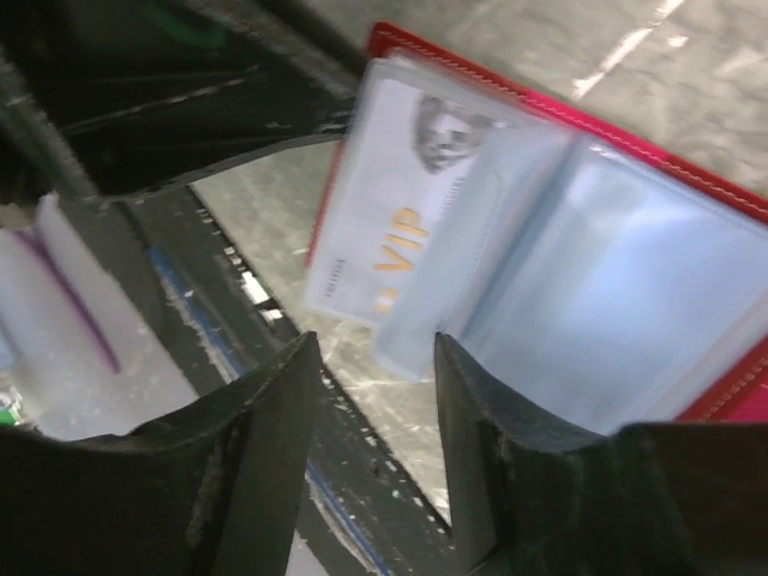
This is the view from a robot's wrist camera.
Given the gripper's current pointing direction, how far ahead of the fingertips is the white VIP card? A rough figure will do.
Around 47 mm.

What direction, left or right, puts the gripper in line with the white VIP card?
Right.

